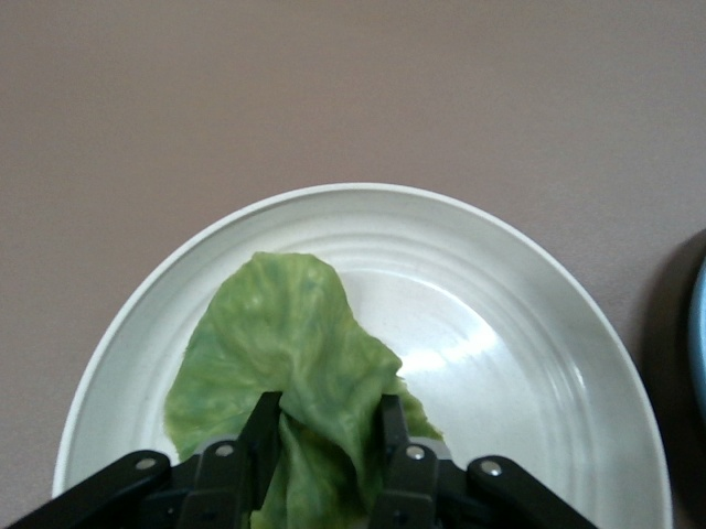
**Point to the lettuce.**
<280, 354>

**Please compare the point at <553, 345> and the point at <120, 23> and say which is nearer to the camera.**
the point at <553, 345>

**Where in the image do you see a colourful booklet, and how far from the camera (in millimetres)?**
not found

